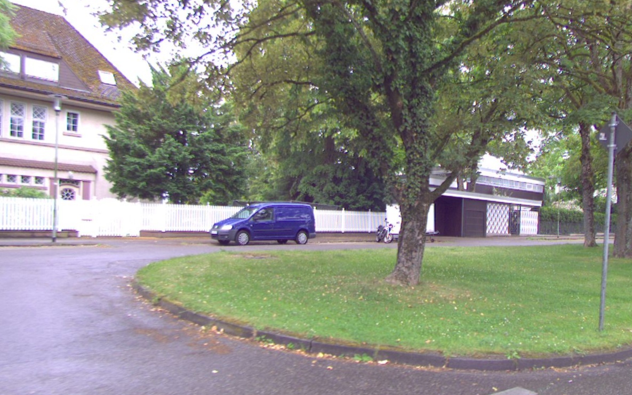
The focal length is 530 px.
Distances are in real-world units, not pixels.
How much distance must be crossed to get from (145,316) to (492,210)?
3824 cm

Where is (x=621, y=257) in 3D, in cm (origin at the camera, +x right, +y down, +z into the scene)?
(1010, 188, 1668)

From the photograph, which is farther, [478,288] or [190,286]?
[478,288]

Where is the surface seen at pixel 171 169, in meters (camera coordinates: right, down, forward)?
(-6.58, -1.19, 25.10)

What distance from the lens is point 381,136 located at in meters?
10.3

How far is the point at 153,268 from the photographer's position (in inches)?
429

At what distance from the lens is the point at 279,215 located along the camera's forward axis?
2308cm

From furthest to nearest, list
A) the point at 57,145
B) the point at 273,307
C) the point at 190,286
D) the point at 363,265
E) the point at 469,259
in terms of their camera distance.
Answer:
the point at 57,145 > the point at 469,259 > the point at 363,265 > the point at 190,286 > the point at 273,307

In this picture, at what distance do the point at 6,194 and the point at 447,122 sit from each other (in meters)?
19.6

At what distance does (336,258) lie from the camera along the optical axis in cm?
1447

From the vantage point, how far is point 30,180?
2827 centimetres

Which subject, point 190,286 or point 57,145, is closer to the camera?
point 190,286

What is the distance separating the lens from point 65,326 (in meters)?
6.78

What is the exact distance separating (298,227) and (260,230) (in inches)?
77.9

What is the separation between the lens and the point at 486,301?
8993mm

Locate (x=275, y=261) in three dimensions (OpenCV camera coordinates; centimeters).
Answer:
(-96, 150, 1290)

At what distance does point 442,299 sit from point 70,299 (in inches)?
237

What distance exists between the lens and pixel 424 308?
828cm

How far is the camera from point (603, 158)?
26.2 m

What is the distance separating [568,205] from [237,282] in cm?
5048

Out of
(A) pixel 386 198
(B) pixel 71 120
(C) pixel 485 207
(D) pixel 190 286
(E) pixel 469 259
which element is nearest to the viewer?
(D) pixel 190 286

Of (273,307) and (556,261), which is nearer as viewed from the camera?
(273,307)

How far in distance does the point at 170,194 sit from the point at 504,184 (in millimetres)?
38017
